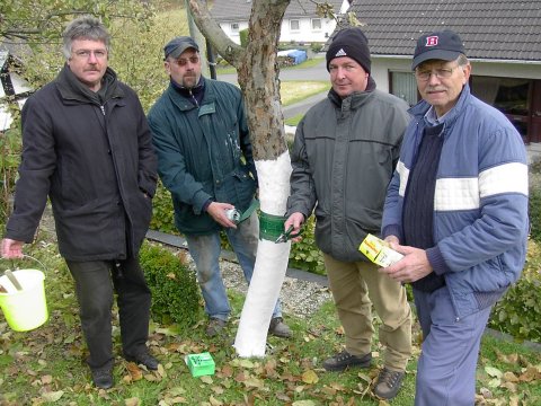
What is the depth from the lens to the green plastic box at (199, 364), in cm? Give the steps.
Edges: (185, 363), (215, 363)
Real size across the line of sight ≈ 20.5 cm
Size in pixels = 215 − 185 = 30 px
Focal length ≈ 560 px
Depth = focal length × real size / size in pixels = 560 × 20.5 / 30 = 382.7 cm
